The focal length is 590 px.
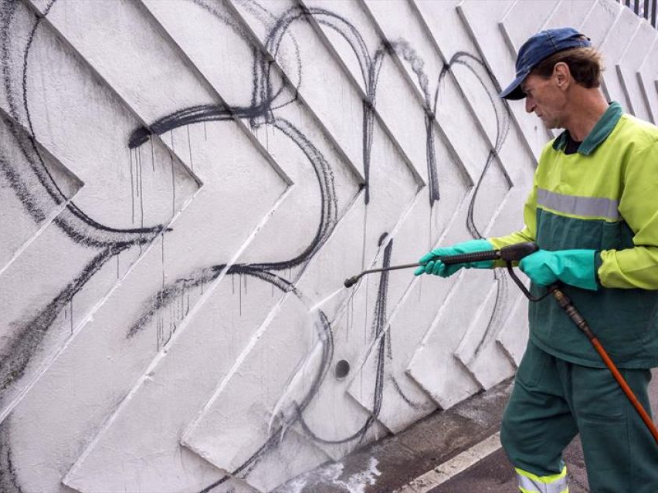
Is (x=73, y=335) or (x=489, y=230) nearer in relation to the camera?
(x=73, y=335)

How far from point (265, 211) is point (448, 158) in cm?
116

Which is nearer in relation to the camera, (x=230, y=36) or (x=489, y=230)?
(x=230, y=36)

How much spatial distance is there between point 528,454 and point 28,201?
6.44ft

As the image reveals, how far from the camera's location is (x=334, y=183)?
2.66 meters

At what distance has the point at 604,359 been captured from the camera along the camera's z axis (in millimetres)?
1860

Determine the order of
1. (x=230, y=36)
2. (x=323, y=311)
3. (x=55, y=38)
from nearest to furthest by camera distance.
(x=55, y=38) → (x=230, y=36) → (x=323, y=311)

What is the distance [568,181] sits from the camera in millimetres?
1975

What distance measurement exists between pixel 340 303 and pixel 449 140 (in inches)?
41.5

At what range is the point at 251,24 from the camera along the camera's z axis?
2.30 m

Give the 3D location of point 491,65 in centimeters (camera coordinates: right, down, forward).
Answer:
(90, -100, 328)

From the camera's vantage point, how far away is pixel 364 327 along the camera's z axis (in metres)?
2.89

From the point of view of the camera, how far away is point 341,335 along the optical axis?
2807mm

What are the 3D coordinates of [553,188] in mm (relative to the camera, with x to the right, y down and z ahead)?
(775, -200, 2045)

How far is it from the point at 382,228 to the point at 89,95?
57.1 inches

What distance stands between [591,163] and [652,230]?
11.6 inches

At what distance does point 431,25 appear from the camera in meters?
2.95

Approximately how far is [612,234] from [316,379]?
145 centimetres

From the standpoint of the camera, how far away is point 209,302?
233cm

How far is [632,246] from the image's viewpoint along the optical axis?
1.88 meters

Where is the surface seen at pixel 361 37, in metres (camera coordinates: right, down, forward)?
(0.14, -0.95, 2.67)

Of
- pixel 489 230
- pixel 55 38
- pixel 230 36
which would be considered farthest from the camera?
pixel 489 230

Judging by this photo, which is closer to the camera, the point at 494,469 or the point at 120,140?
the point at 120,140
